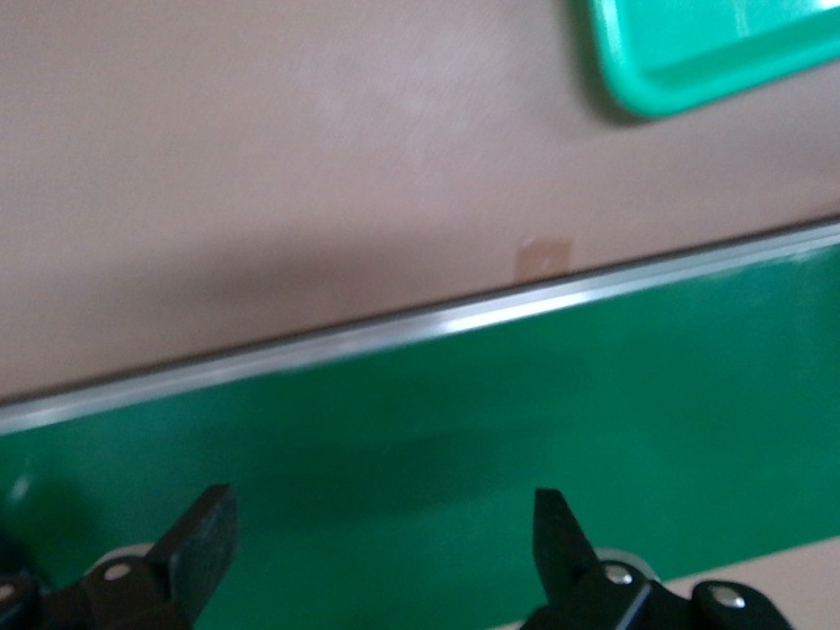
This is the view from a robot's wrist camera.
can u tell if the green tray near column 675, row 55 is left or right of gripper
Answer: right
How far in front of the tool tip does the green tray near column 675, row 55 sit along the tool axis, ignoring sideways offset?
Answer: 0.097 m
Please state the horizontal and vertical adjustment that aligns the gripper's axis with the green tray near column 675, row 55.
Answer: right by 0.133 m, up by 0.175 m
